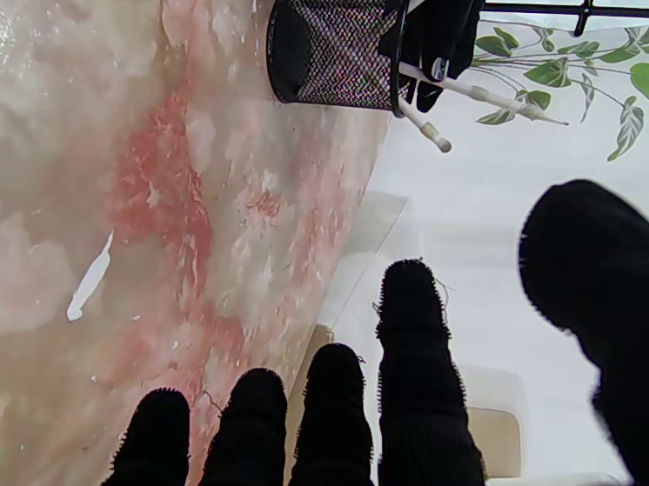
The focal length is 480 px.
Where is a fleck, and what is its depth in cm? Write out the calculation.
Location: (90, 285)
Edge pixels: (69, 320), (113, 240)
Size in the image = sqrt((113 - 69)^2 + (320 - 240)^2) = 91 px
Actual size ≈ 4.3 cm
Depth = focal length * actual size / size in the image = 480 * 4.3 / 91 = 22.7 cm
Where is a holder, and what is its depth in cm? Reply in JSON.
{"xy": [327, 52], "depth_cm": 35.0}
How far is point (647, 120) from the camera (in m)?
0.789
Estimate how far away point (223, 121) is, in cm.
31.3
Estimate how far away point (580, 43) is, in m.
0.916
